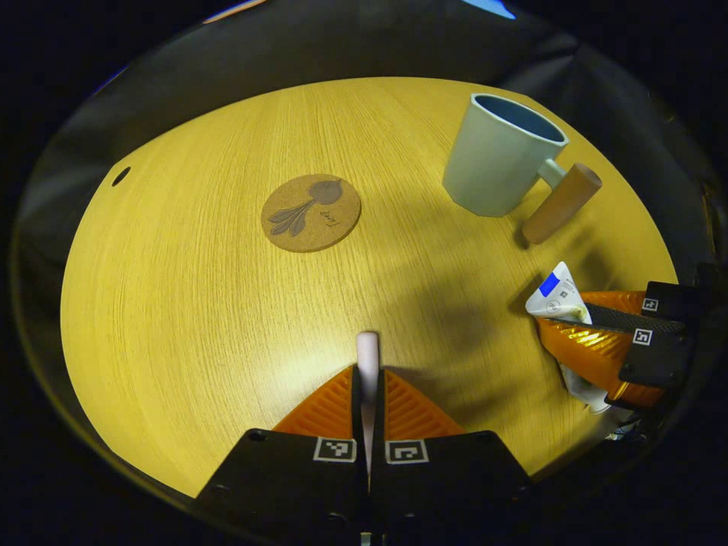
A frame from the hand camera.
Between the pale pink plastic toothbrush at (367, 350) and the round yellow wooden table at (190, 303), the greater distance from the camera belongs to the round yellow wooden table.
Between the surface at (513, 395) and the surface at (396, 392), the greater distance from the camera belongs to the surface at (513, 395).
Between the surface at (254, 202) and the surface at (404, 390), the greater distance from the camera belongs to the surface at (254, 202).
